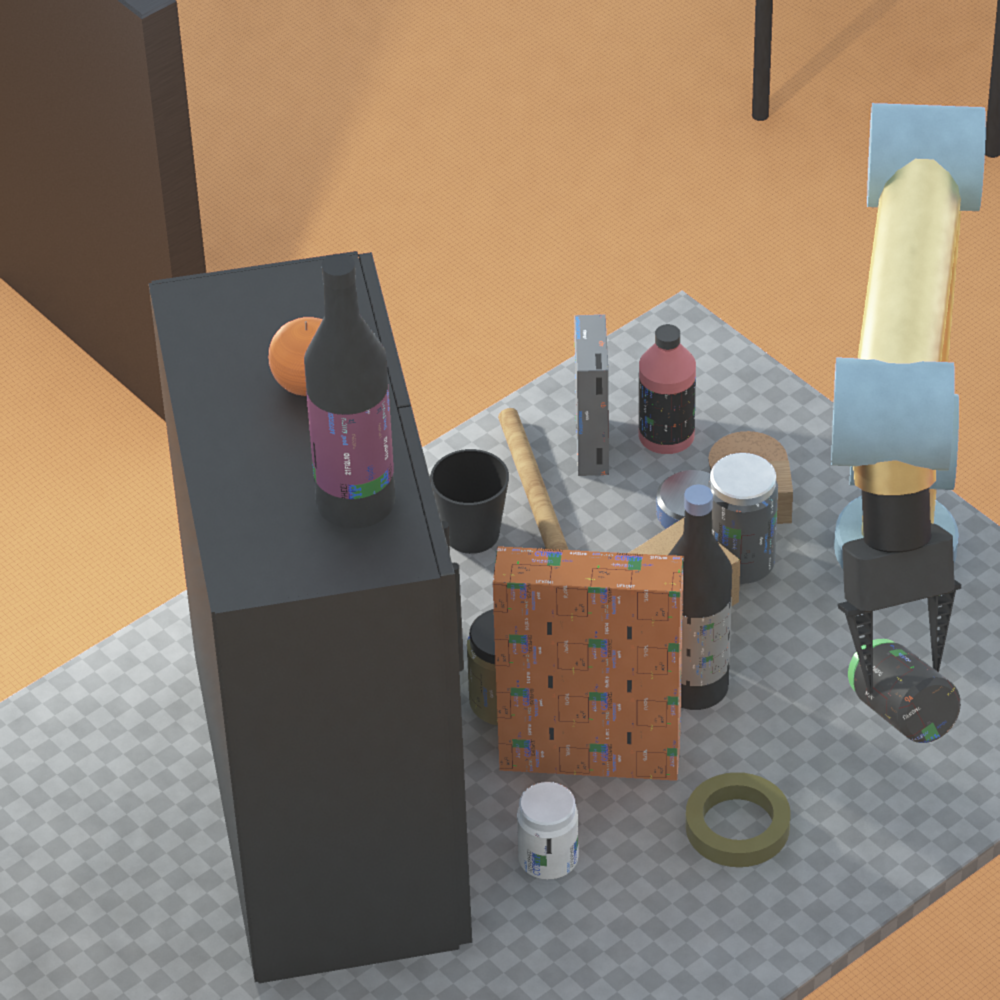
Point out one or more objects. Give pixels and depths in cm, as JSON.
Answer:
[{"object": "box", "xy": [591, 394], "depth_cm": 420.2}]

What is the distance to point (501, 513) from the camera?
4187mm

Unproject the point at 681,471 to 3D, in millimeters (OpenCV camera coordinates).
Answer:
(212, -33, 4250)

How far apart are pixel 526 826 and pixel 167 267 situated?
61.91 inches

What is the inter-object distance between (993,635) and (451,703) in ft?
2.712

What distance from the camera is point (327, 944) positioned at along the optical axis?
3.760m

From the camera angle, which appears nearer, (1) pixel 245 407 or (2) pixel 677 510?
(1) pixel 245 407

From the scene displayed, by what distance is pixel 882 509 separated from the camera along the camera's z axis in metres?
3.616

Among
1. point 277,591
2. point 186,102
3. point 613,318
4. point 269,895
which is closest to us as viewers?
point 277,591

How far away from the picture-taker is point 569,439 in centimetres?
434.1

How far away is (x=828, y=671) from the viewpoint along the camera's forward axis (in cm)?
407.1

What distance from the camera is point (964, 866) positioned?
387.4cm

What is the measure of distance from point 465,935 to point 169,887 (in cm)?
32.8

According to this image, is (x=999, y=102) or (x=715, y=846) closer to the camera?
(x=715, y=846)

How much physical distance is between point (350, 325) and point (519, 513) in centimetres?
98.2

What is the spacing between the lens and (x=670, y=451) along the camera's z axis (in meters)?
4.317

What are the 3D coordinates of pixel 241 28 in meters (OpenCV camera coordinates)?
(-0.433, -0.790, 6.101)

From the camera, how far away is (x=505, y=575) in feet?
12.376
